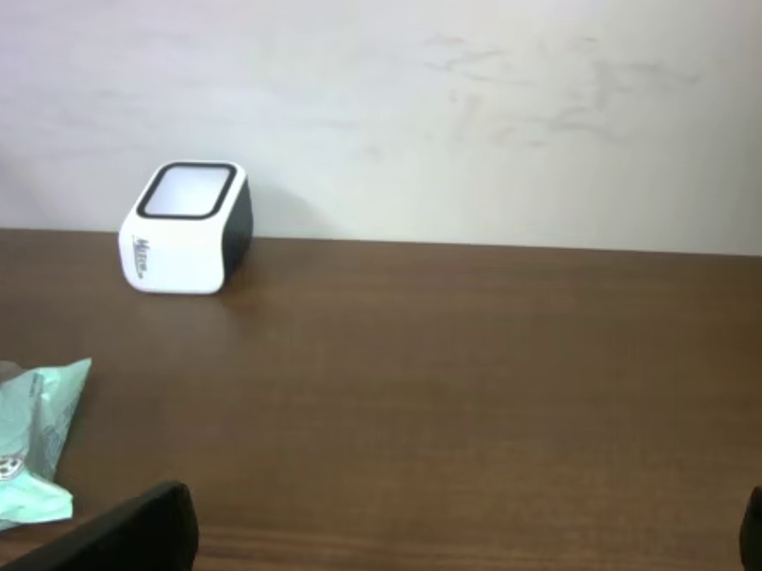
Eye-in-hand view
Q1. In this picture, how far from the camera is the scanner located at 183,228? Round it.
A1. Around 19 in.

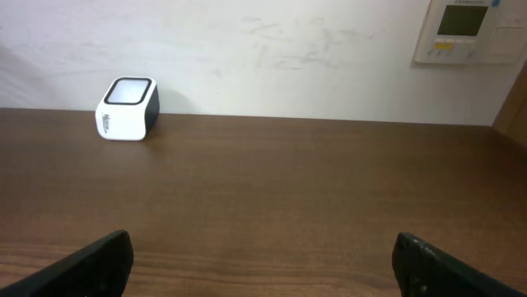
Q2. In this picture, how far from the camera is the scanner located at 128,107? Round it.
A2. Around 19 in.

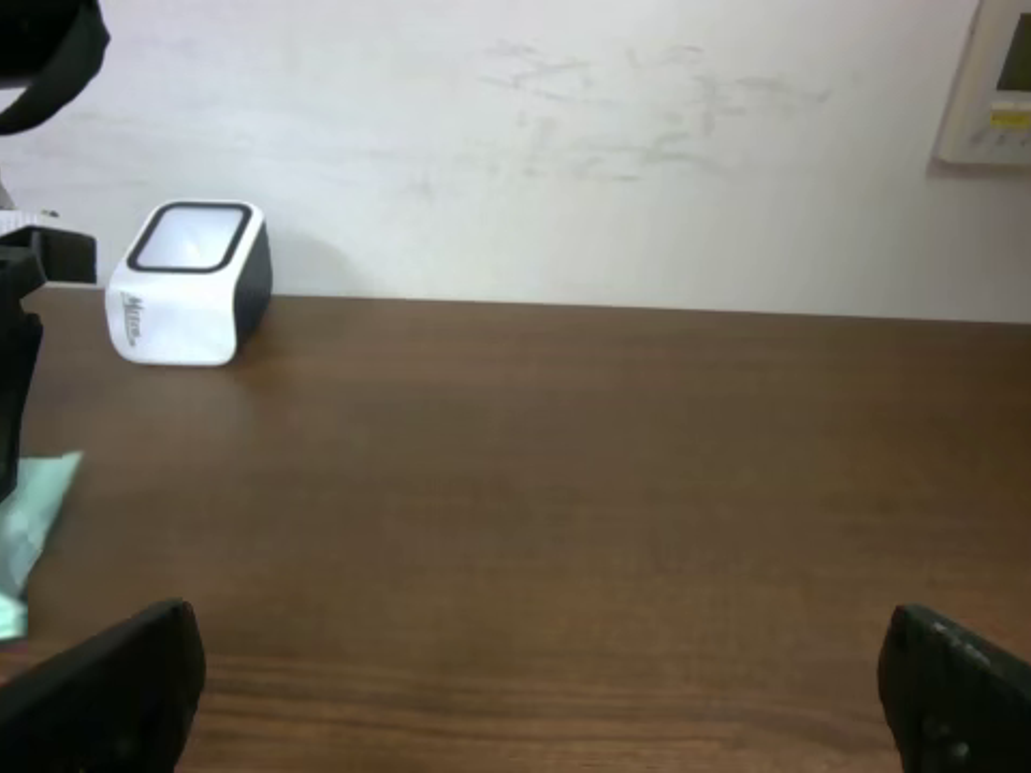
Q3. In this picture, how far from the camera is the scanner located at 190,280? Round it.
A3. Around 19 in.

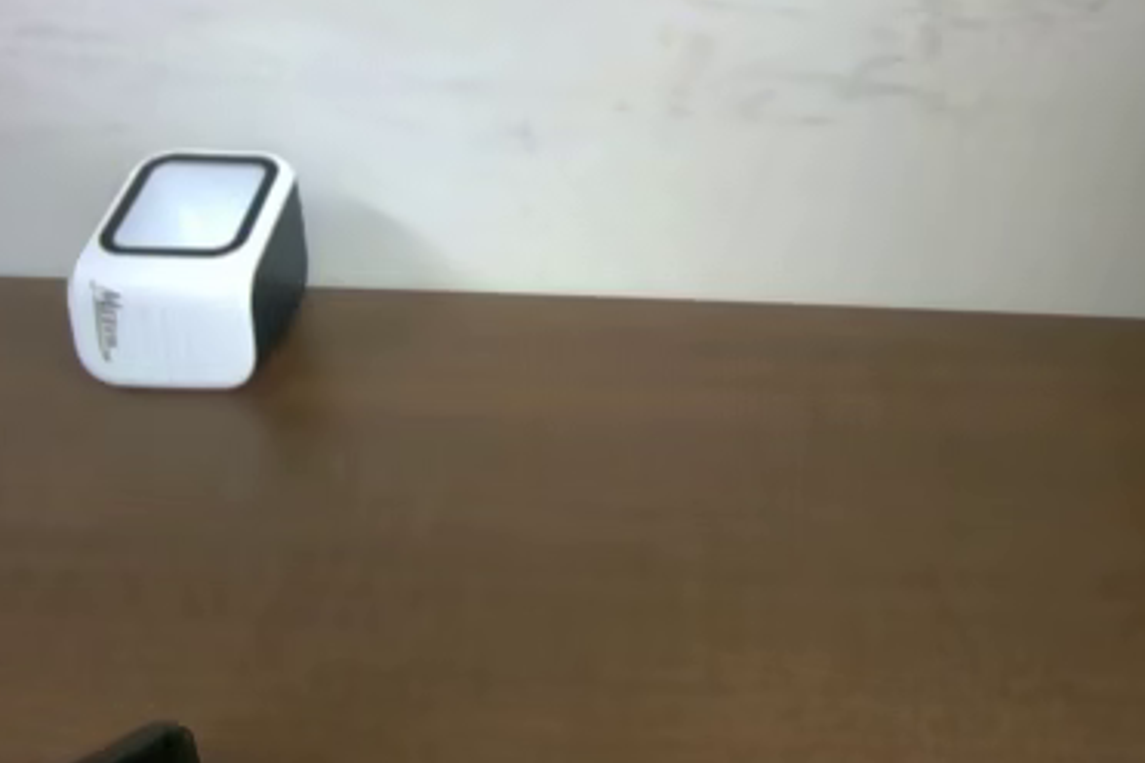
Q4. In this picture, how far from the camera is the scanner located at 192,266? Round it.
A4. Around 19 in.

